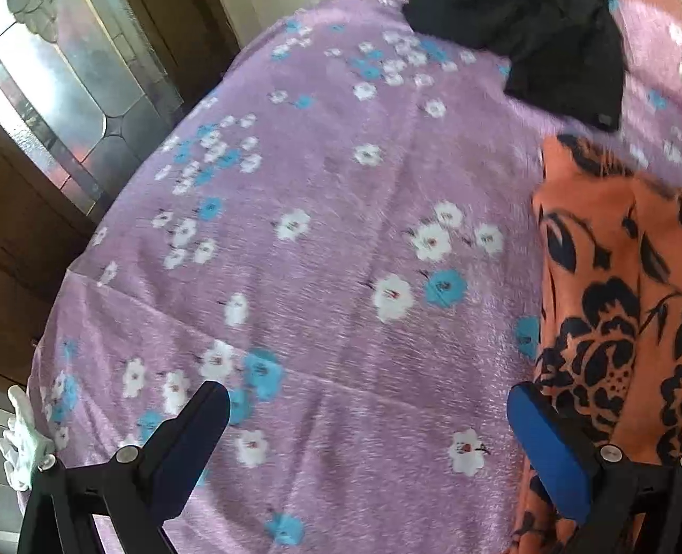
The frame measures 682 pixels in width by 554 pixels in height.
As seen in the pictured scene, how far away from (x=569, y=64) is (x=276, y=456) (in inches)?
15.73

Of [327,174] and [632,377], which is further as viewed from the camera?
[327,174]

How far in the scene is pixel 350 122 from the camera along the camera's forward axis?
0.261 meters

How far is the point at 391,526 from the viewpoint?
117 mm

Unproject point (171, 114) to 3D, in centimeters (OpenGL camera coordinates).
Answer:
(-41.4, 39.1, -64.6)

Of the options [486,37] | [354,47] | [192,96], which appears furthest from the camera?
[192,96]

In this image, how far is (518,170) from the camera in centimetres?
19.9

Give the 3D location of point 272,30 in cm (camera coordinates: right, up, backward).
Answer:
(-11.8, 39.8, -41.3)

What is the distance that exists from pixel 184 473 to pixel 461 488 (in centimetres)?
11.6

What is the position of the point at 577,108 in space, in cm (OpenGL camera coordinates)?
(20.6, 15.4, -20.7)

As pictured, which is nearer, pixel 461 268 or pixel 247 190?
pixel 461 268

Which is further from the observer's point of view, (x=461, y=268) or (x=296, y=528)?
(x=461, y=268)

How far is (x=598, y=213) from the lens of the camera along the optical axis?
11.9 centimetres

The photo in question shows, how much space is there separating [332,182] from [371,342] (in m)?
0.122

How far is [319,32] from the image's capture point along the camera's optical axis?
1.207ft

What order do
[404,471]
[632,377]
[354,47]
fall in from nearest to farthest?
[632,377]
[404,471]
[354,47]

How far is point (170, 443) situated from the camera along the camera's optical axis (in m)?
0.075

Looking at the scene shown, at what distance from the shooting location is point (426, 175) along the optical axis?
213 millimetres

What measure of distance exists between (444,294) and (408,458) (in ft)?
0.285

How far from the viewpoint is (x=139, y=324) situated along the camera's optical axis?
20.5 centimetres

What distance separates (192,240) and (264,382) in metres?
0.131

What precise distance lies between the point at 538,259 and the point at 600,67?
0.271 meters

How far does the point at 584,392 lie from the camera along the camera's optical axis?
0.299 ft
